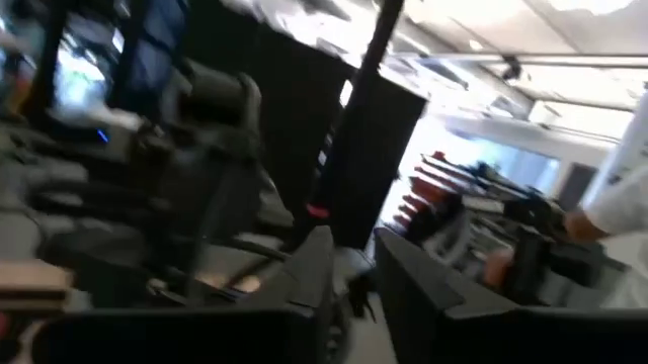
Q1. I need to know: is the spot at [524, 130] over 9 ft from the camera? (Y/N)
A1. Y

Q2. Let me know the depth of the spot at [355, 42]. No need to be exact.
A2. around 14 ft

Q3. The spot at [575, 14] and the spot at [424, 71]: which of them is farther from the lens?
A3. the spot at [424, 71]

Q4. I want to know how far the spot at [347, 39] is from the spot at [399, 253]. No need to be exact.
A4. around 15 ft

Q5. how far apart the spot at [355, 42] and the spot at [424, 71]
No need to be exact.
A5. around 4 ft

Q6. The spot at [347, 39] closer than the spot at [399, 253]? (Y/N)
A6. N

